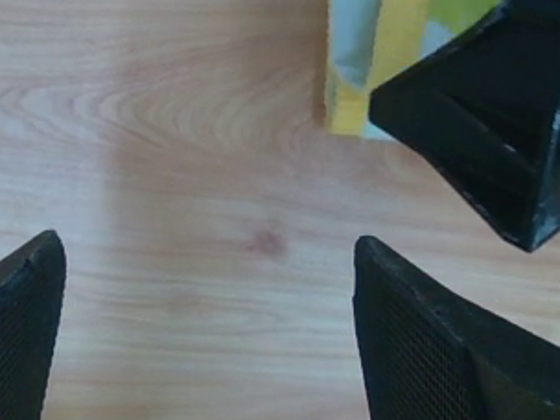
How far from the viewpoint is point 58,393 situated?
0.32m

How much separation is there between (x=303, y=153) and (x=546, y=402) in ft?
0.84

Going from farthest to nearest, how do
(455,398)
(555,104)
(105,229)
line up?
(105,229) → (555,104) → (455,398)

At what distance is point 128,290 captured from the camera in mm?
319

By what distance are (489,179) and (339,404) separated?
17.2 cm

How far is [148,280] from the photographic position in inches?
12.62

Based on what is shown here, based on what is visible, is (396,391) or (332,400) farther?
(332,400)

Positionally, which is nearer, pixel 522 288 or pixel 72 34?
pixel 72 34

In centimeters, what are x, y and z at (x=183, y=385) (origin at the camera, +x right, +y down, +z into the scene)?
(-4.5, 8.0, 33.2)

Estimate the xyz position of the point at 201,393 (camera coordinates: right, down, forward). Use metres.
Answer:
(-0.037, 0.084, 0.334)

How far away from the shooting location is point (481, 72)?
7.90 inches

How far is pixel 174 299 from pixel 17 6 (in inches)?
5.70

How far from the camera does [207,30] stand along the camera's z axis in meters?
0.31

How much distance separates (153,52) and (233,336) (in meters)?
0.13

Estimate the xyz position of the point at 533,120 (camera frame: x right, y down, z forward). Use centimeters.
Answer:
(6.6, -2.4, 19.4)

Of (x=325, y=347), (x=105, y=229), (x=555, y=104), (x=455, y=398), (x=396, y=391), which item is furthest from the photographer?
(x=325, y=347)

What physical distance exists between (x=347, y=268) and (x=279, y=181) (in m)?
0.05

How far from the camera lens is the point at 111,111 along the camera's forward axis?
304 mm

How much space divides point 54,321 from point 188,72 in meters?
0.19

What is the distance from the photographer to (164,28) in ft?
0.99

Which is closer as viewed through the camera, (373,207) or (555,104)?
(555,104)

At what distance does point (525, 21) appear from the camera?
0.17 m

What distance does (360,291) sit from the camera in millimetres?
146
